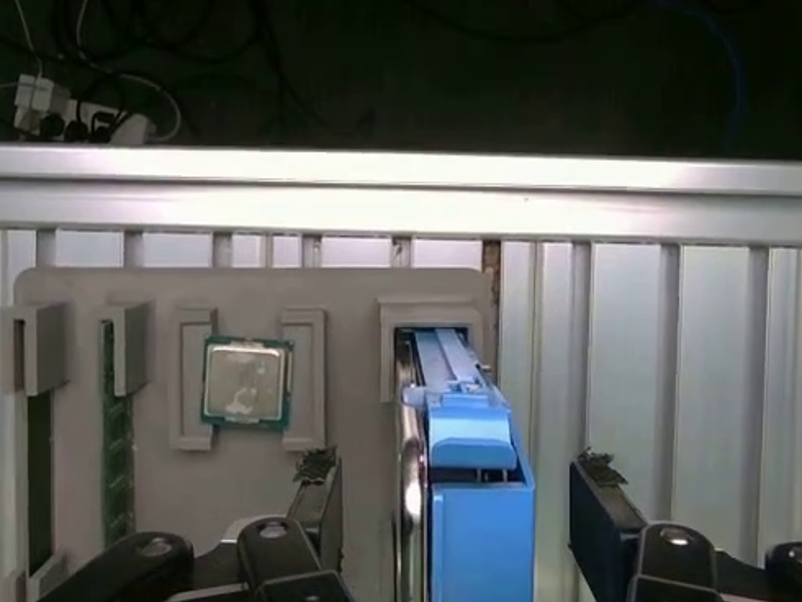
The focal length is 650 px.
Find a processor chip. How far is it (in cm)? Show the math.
Location: (249, 383)
Opposite edges: (204, 379), (288, 384)
Span in pixels = √((288 - 204)² + (384 - 379)²) = 84 px
True span ≈ 3.5 cm
Depth = focal length × true span / span in pixels = 650 × 3.5 / 84 = 27.1 cm
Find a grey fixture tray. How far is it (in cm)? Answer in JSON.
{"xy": [162, 293], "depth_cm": 27.7}
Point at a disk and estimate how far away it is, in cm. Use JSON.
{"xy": [465, 480], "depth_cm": 13.0}
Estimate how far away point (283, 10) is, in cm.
110.1
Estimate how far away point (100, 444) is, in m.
0.252
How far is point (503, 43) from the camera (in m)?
1.102
